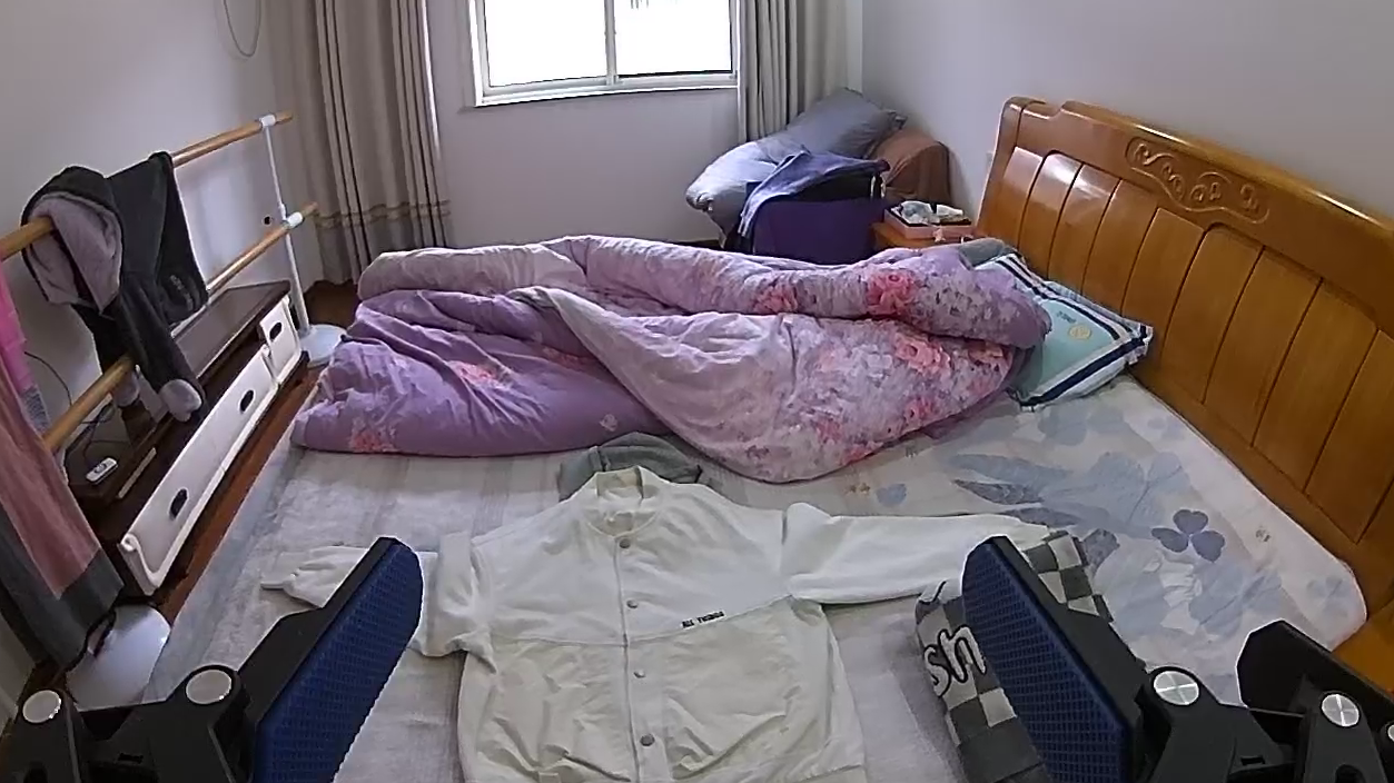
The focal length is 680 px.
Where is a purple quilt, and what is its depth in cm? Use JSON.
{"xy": [787, 369], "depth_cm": 133.7}
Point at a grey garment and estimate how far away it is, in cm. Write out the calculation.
Pixel: (638, 449)
Endpoints: (560, 470), (697, 458)
Size in the image = sqrt((697 - 560)^2 + (470 - 458)^2) = 138 px
Physical size: about 25.5 cm
Distance = focal length * physical size / size in the image = 680 * 25.5 / 138 = 125.7 cm
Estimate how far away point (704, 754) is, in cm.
71.6
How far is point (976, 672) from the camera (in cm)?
72.7
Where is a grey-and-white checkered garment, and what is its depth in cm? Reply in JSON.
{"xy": [997, 751], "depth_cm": 64.6}
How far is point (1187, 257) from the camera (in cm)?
124.3
